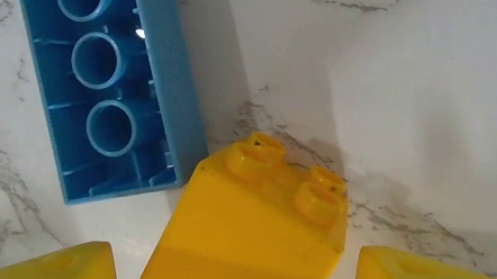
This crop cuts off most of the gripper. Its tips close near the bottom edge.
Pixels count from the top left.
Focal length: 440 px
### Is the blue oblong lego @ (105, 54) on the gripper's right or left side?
left

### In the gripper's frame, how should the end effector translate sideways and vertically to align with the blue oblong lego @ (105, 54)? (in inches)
left: 1.3 inches / up: 1.4 inches

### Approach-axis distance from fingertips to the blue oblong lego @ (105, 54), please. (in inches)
approx. 1.2 inches

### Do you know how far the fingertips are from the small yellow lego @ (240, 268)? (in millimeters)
approx. 9 millimeters

